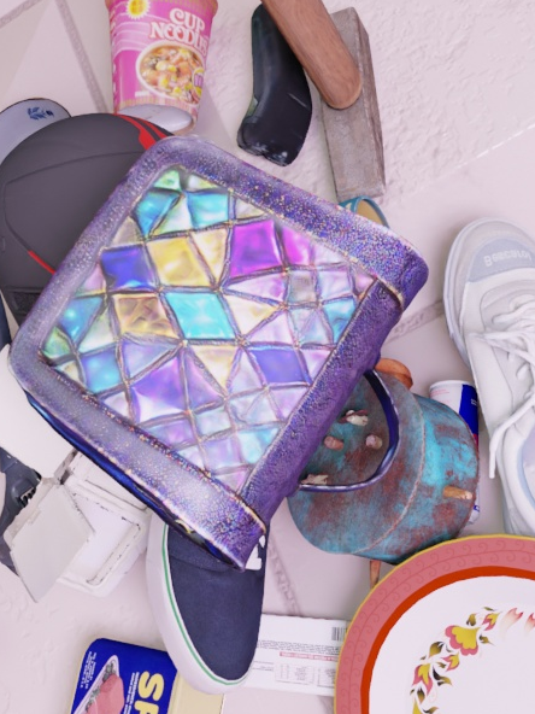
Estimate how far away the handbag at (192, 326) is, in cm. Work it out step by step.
Opposite edges: (341, 207), (153, 513)
Physical size across the line of sight ≈ 21.5 cm
Size in pixels = √((341 - 153)² + (513 - 207)²) = 359 px
Focal length ≈ 1110 px
Depth = focal length × physical size / size in pixels = 1110 × 21.5 / 359 = 66.5 cm
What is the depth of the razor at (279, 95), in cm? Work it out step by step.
Opposite edges: (265, 6), (247, 152)
Physical size across the line of sight ≈ 12.0 cm
Size in pixels = √((265 - 247)² + (152 - 6)²) = 147 px
Depth = focal length × physical size / size in pixels = 1110 × 12.0 / 147 = 90.6 cm
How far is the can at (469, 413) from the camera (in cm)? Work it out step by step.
Opposite edges: (437, 381), (478, 518)
Physical size across the line of sight ≈ 9.6 cm
Size in pixels = √((478 - 437)² + (518 - 381)²) = 143 px
Depth = focal length × physical size / size in pixels = 1110 × 9.6 / 143 = 74.5 cm
